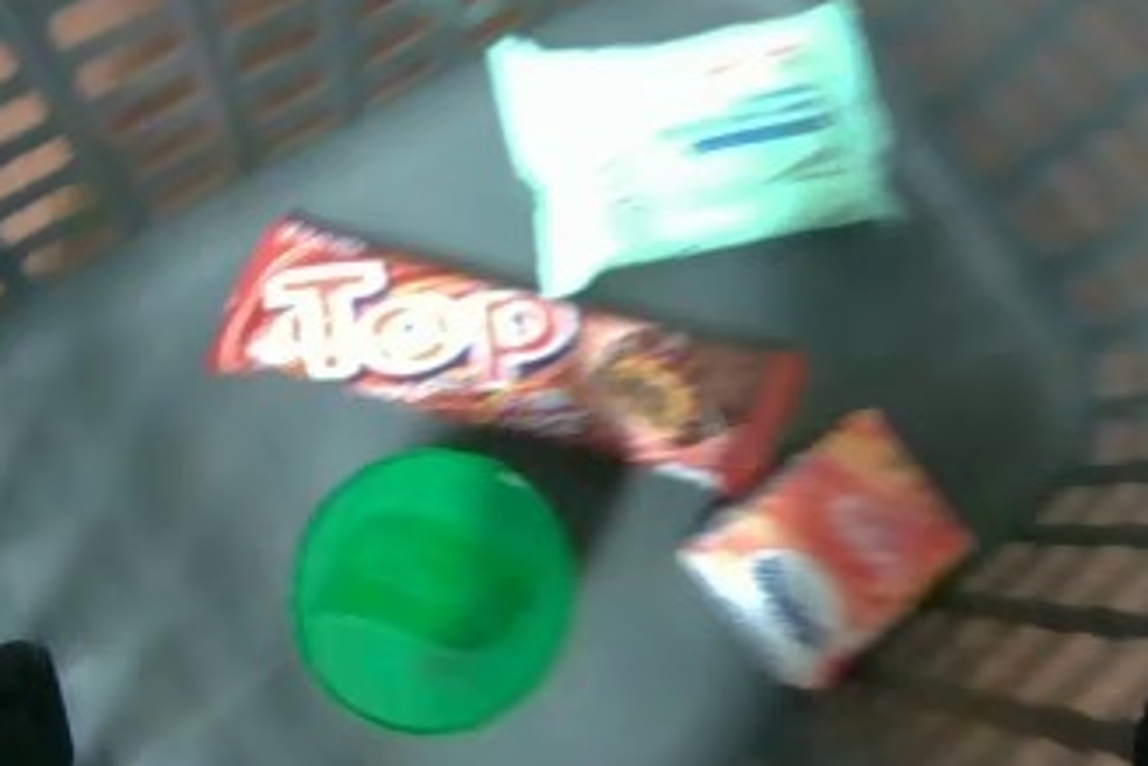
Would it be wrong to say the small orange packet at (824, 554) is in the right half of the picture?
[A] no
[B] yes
A
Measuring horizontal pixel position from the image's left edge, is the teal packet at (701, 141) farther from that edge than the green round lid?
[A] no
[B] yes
B
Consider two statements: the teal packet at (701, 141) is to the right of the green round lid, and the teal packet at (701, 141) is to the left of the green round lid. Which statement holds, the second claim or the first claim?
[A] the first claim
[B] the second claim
A
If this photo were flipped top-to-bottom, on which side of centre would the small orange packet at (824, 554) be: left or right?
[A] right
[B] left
A
